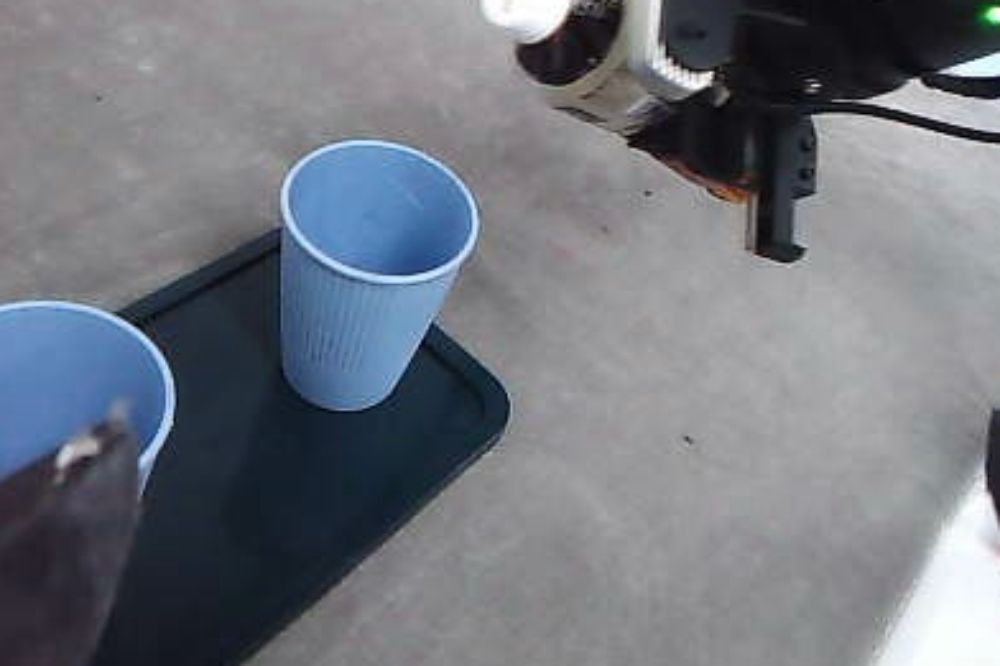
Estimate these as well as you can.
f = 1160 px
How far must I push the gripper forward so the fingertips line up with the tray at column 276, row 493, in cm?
Estimated 31.8 cm.

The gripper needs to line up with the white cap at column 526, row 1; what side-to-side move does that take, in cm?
Around 1.4 cm to the left.

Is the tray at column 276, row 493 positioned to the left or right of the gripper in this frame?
Should be left.

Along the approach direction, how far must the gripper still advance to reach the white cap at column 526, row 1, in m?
About 0.264 m along the axis.

